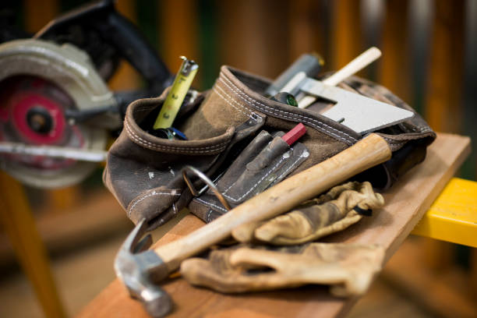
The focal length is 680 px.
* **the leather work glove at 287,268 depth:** 69 cm
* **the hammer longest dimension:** 32 cm
